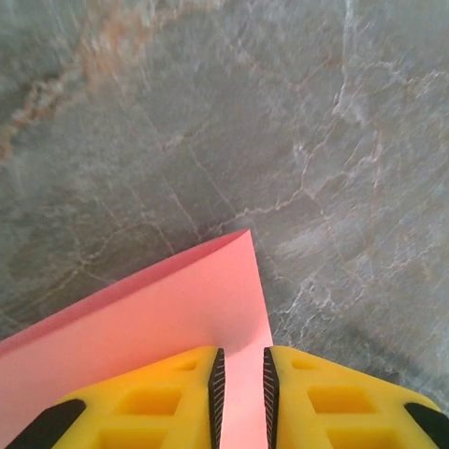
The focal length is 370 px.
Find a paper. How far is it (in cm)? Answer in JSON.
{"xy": [198, 298], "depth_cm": 8.8}
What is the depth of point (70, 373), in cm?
7.6
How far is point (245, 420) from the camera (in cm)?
11.7
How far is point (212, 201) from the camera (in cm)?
8.8
